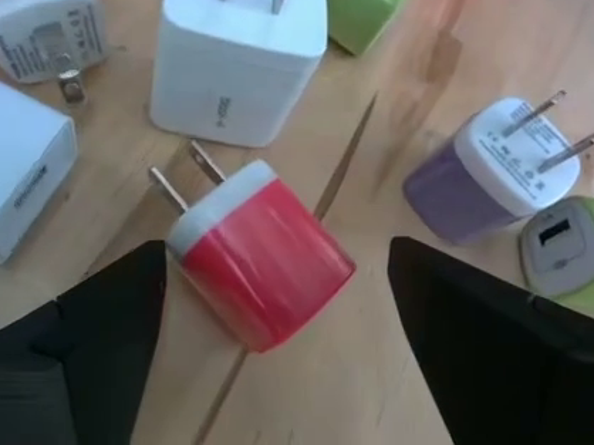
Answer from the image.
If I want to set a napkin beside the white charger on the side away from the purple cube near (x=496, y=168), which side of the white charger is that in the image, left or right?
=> left
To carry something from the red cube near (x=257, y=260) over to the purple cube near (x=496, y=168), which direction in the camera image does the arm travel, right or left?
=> right
